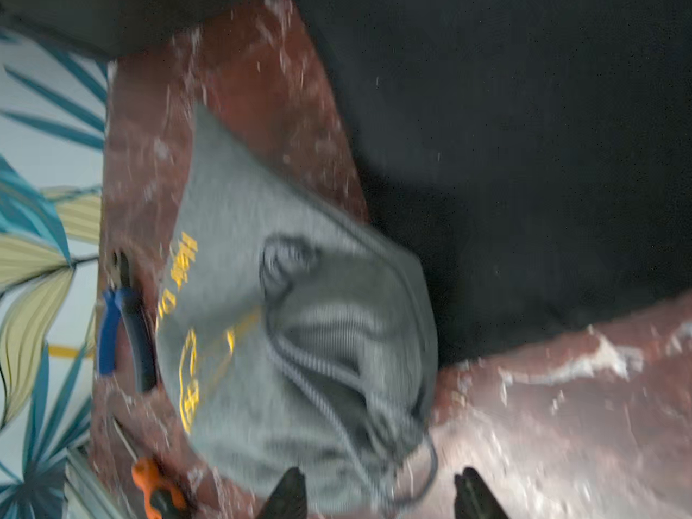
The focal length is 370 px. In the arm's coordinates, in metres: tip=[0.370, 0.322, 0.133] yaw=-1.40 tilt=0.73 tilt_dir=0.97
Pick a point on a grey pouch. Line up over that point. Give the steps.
Grey pouch: pixel (298, 341)
Going straight down, the gripper lands at: (500, 386)
Offset right in the picture ≈ -0.059 m
Offset up in the picture ≈ 0.027 m
Picture right, in the arm's axes = (cos(yaw), sin(yaw)) = (cos(-1.40), sin(-1.40)) = (0.170, -0.985)
Picture up, in the arm's axes = (-sin(yaw), cos(yaw)) = (0.985, 0.170)
Move = offset right × picture right + offset up × picture up = -0.059 × (0.170, -0.985) + 0.027 × (0.985, 0.170) = (0.017, 0.063) m
Target = tip + move = (0.370, 0.322) + (0.017, 0.063) = (0.387, 0.385) m
Distance to move = √(0.017² + 0.063²) = 0.065 m
Lined up before the move (within 0.02 m)? 0.065 ≥ 0.02, so no
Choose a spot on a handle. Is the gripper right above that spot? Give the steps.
Handle: pixel (128, 302)
Going straight down, the gripper lands at: (500, 386)
Offset right in the picture ≈ -0.396 m
Offset up in the picture ≈ 0.031 m
Picture right, in the arm's axes = (cos(yaw), sin(yaw)) = (cos(-1.40), sin(-1.40)) = (0.170, -0.985)
Picture up, in the arm's axes = (-sin(yaw), cos(yaw)) = (0.985, 0.170)
Move = offset right × picture right + offset up × picture up = -0.396 × (0.170, -0.985) + 0.031 × (0.985, 0.170) = (-0.037, 0.395) m
Target = tip + move = (0.370, 0.322) + (-0.037, 0.395) = (0.333, 0.717) m
Distance to move = √((-0.037)² + 0.395²) = 0.397 m
Lined up (within 0.02 m)? 0.397 ≥ 0.02, so no
